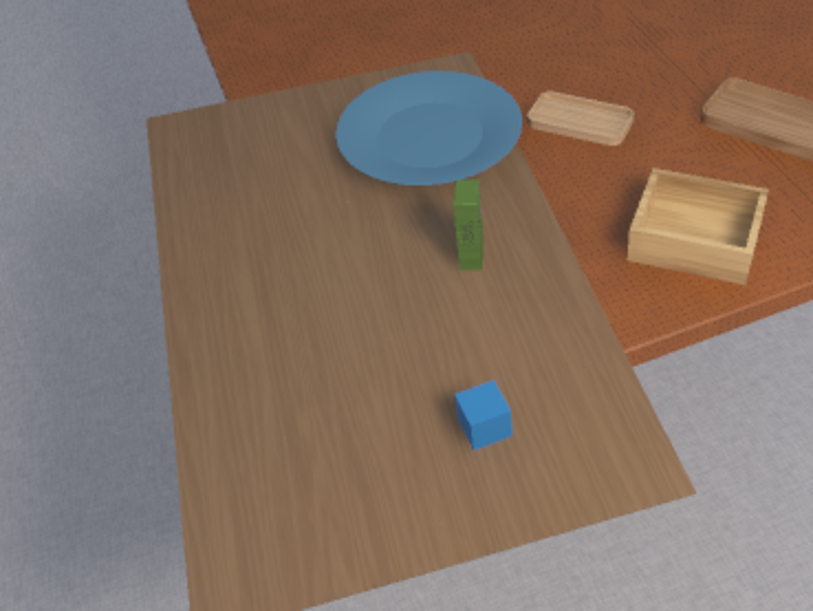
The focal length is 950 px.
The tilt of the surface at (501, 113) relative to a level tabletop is 16°.
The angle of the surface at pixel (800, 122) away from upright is 89°.
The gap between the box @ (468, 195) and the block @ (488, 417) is 6.3 in.
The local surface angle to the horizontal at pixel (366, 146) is 18°.
